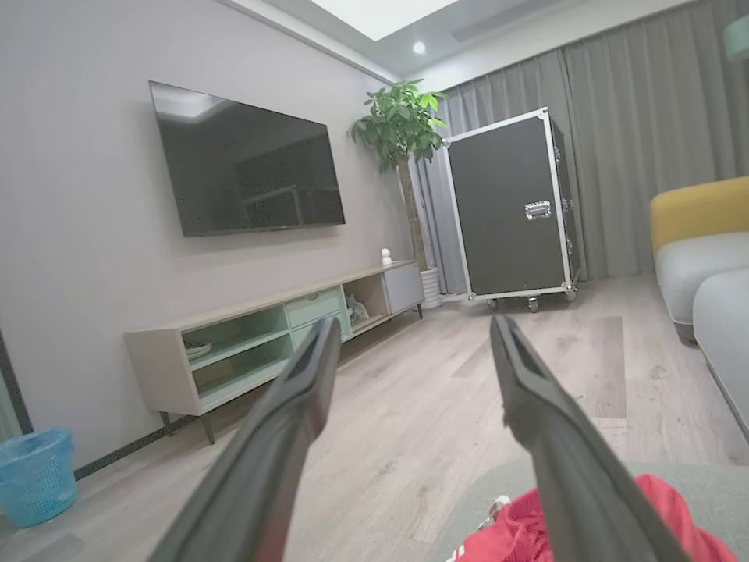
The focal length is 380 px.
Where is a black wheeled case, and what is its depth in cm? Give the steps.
Location: (510, 207)
Edges: (455, 225), (566, 204)
Span in pixels = √((566 − 455)² + (225 − 204)²) = 113 px
True span ≈ 75.9 cm
Distance from the camera = focal length × true span / span in pixels = 380 × 75.9 / 113 = 255.2 cm
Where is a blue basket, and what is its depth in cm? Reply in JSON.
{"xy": [30, 476], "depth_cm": 118.8}
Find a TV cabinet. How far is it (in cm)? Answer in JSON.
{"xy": [263, 335], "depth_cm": 198.5}
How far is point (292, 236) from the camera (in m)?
2.532
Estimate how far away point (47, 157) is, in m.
1.476
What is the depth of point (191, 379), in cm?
152.2
